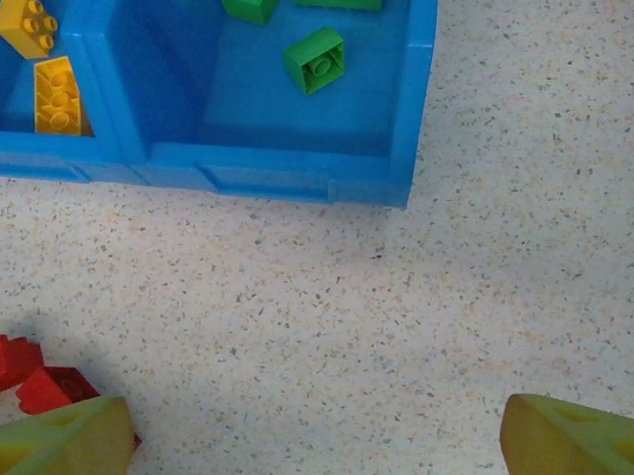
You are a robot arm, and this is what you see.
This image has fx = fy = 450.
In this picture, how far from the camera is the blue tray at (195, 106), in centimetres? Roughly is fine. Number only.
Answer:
29
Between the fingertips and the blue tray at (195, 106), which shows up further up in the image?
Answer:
the blue tray at (195, 106)
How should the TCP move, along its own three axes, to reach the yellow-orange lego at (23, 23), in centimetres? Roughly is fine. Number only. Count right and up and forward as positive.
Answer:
(-20, 8, 28)
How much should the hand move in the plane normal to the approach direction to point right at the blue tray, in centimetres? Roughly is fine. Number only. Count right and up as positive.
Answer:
(-8, 3)
